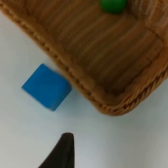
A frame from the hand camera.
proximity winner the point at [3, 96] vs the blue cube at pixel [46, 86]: the blue cube at pixel [46, 86]
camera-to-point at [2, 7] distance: 32.5 cm
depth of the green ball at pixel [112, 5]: 33.9 cm
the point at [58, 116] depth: 34.1 cm
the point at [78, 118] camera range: 33.8 cm
